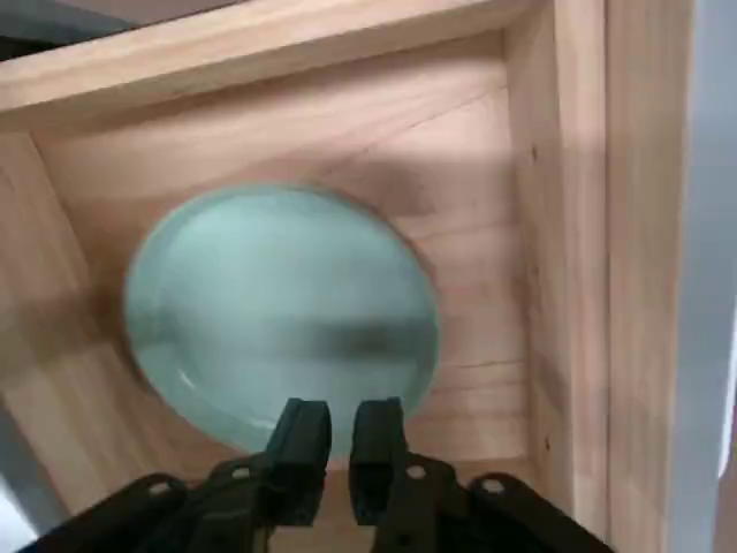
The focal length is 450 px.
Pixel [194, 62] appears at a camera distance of 14.7 cm.
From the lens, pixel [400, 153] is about 22.4 cm away.
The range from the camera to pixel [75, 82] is 15.2 cm.
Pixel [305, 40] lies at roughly 14.3 cm from the camera.
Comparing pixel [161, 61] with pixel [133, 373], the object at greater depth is pixel [133, 373].
